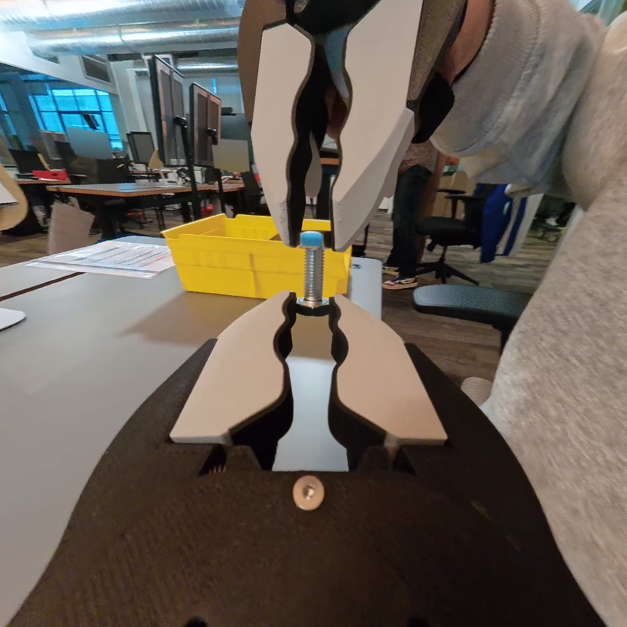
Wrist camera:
[request] What distance separates the yellow bin near (237, 261) from the camera?
[reply] About 0.410m.
[request] How much more depth does the desk near (85, 339) have than the bolt near (311, 271)?
[reply] About 0.203m.
[request] Where along the depth axis is the hex nut near (311, 302), counting from the camera?
[reply] About 0.127m.
[request] How far is the spot at pixel (389, 266) from me, looking through this camera?
[reply] About 2.586m.
